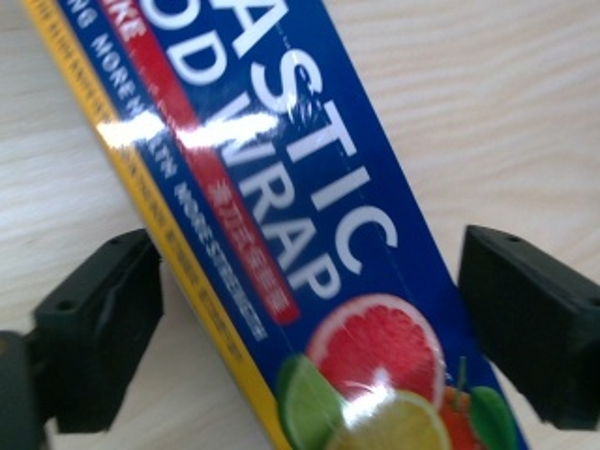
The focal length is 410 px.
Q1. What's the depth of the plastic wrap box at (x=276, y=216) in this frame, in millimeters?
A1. About 81 millimeters

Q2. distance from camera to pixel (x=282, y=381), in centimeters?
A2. About 8.1 centimeters

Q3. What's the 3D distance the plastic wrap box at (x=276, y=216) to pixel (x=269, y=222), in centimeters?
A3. About 0.2 centimeters

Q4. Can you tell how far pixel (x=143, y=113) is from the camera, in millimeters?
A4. About 73 millimeters

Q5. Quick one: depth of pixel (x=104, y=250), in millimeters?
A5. About 79 millimeters

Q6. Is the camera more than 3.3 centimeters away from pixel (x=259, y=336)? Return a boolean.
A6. True

